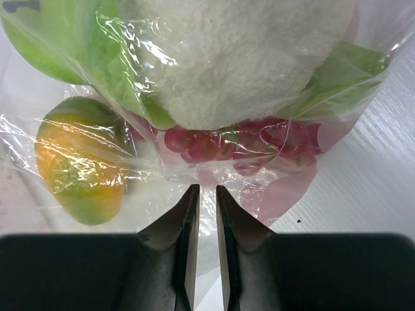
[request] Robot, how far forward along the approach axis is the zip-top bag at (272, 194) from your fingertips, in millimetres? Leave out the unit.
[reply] 15
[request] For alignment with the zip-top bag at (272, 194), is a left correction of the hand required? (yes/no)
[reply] no
